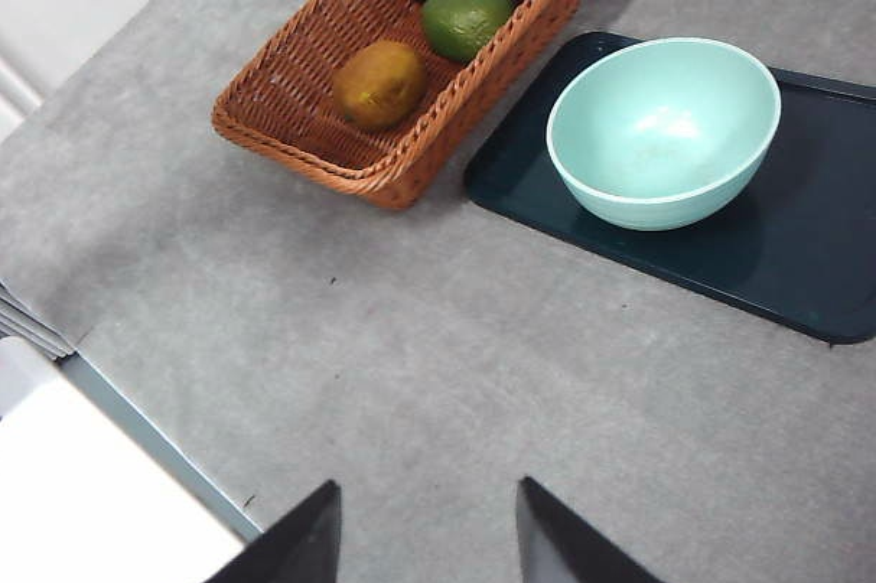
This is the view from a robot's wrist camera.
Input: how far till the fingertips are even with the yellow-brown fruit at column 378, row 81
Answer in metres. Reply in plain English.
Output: In the pointing direction, the distance still to close between the jaws and the yellow-brown fruit at column 378, row 81 is 0.391 m.
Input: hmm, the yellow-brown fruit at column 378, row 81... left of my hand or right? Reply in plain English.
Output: For alignment with the yellow-brown fruit at column 378, row 81, the direction of travel is left.
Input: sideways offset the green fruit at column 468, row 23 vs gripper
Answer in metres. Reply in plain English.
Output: The left/right displacement of the green fruit at column 468, row 23 relative to the tool tip is 0.030 m to the right.
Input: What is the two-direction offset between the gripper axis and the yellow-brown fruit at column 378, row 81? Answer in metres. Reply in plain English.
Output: In the tool frame, pointing the fingers straight at the yellow-brown fruit at column 378, row 81 calls for a shift of 0.033 m to the left and 0.079 m up.
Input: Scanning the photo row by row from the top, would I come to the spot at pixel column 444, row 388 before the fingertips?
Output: Yes.
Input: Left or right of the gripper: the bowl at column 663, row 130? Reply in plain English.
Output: To reach the bowl at column 663, row 130, the hand has to go right.
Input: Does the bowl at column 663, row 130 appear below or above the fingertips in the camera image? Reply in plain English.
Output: The bowl at column 663, row 130 appears above the fingertips in the camera image.
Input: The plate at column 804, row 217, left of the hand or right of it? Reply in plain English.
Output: To line up with the plate at column 804, row 217, the gripper must shift right.
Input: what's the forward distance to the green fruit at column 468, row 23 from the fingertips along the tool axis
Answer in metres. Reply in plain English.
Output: The axial distance from the jaws to the green fruit at column 468, row 23 is 0.401 m.
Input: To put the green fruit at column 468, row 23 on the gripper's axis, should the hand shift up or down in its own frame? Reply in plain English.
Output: To aim directly at the green fruit at column 468, row 23, the end effector must shift, in its own frame, up.
